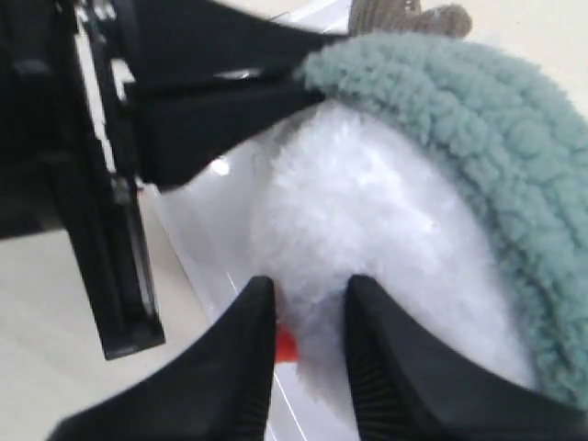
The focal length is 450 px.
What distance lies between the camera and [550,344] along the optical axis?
111 mm

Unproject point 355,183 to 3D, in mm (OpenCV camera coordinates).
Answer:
(16, -5, 119)

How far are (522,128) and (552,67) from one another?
22.2cm

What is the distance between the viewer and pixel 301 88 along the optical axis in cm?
12.3

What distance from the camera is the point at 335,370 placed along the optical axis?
121 millimetres

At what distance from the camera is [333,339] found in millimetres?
119

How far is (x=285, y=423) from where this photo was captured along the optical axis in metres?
0.272

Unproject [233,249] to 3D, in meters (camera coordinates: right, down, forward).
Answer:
(-0.037, 0.029, 0.285)

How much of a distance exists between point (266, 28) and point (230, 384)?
0.303 feet

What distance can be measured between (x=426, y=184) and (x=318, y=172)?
0.093 feet

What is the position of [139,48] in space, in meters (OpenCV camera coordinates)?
(-0.038, -0.038, 0.112)

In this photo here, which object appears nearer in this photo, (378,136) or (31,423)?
(378,136)

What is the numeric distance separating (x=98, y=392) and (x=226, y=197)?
0.143 meters

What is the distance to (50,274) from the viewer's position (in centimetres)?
28.7

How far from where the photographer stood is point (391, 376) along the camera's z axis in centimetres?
7.0

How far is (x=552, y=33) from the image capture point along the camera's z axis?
0.962 feet

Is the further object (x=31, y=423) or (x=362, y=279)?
(x=31, y=423)

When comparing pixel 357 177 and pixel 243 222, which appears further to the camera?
pixel 243 222

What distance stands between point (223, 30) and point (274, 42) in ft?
0.045

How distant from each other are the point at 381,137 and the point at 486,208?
0.032 meters

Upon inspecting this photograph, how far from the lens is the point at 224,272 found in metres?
0.284
